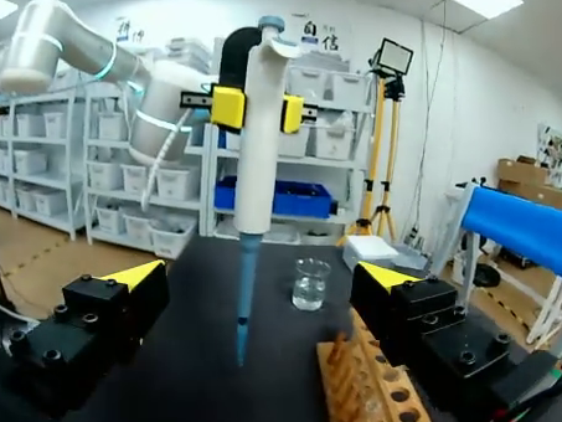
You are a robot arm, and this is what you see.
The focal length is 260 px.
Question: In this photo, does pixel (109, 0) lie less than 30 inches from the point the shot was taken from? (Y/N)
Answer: N

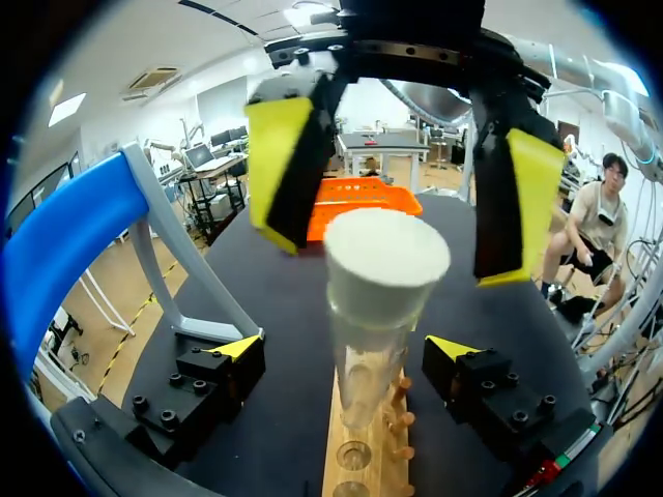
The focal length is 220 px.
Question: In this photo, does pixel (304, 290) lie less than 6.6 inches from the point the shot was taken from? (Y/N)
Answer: N

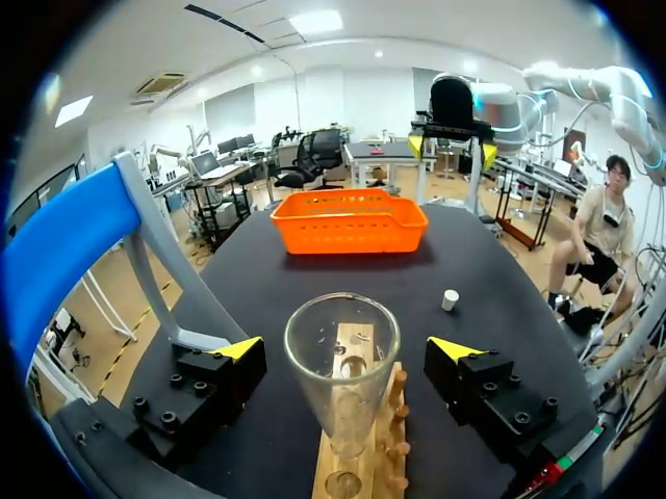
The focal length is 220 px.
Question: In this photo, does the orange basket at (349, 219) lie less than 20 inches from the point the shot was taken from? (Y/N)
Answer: Y

